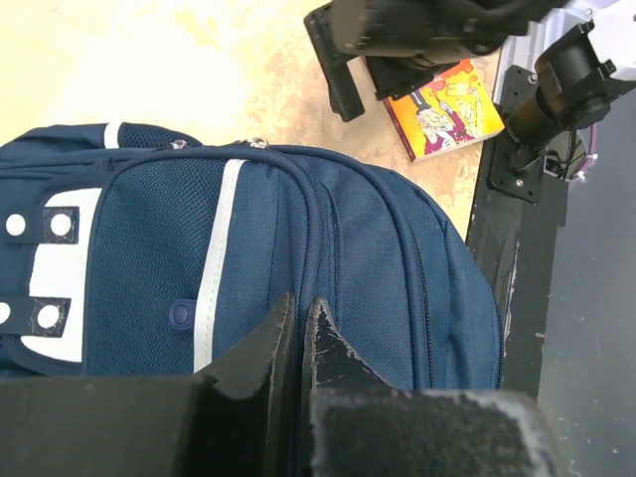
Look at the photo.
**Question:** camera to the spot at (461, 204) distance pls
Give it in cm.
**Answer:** 47.0cm

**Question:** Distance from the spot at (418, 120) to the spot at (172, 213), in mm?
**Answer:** 369mm

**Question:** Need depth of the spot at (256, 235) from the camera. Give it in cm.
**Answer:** 16.8cm

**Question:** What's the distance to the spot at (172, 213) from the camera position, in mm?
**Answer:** 181mm

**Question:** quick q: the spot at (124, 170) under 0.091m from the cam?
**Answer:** no

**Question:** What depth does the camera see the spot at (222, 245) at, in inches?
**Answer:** 6.6in

